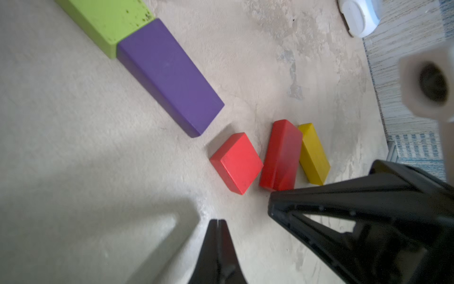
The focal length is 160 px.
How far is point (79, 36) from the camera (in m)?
0.081
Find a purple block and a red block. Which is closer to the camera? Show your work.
Purple block: at (150, 53), depth ≈ 8.5 cm
Red block: at (237, 163), depth ≈ 11.2 cm
Depths: 8.5 < 11.2
Closer to the camera: purple block
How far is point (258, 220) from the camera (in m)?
0.137
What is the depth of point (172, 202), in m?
0.098
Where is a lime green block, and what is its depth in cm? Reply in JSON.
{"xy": [107, 20], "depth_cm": 7.5}
